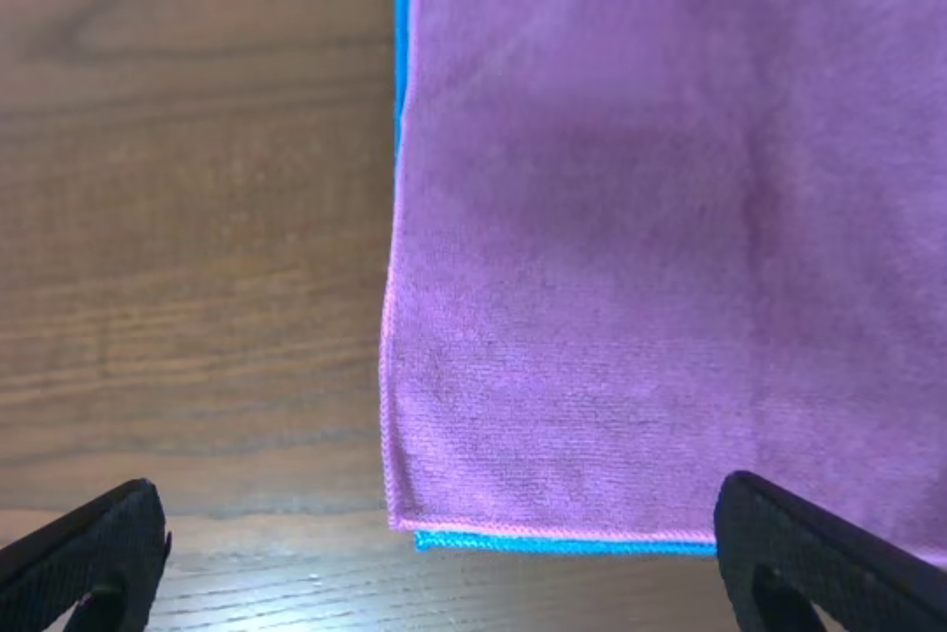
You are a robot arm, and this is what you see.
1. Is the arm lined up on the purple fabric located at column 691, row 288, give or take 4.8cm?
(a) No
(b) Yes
a
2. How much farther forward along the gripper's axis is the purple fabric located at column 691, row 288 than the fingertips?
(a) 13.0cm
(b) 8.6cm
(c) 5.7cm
a
